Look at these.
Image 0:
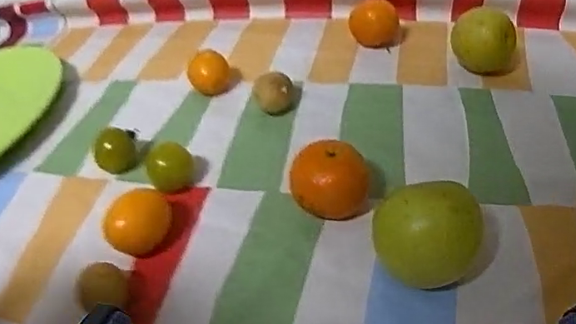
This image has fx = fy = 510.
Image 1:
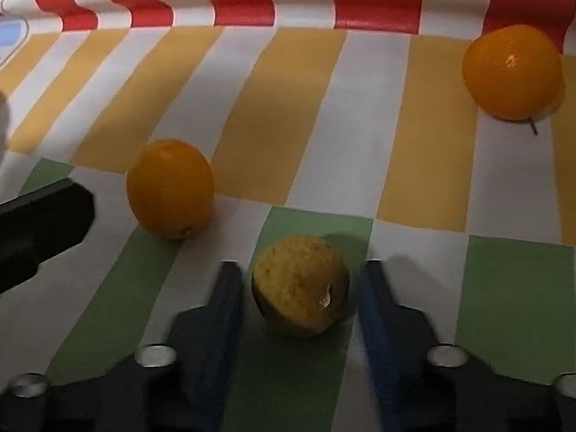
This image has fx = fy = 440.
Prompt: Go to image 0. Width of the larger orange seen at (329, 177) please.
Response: 1.7in

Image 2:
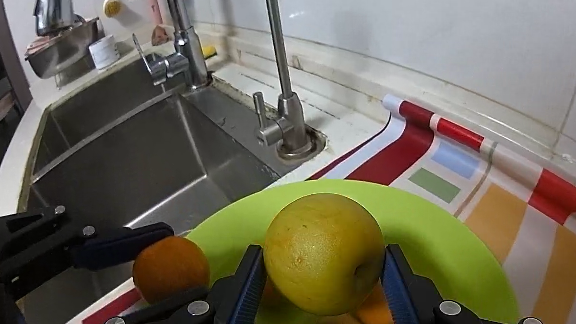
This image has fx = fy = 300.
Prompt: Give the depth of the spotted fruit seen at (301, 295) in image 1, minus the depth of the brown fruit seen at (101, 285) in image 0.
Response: -4.0in

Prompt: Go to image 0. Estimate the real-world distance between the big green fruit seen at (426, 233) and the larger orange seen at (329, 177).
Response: 2.5in

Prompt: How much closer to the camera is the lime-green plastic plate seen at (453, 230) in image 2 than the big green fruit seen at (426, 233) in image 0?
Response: 1.4in

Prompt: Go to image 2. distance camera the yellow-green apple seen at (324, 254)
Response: 3.7in

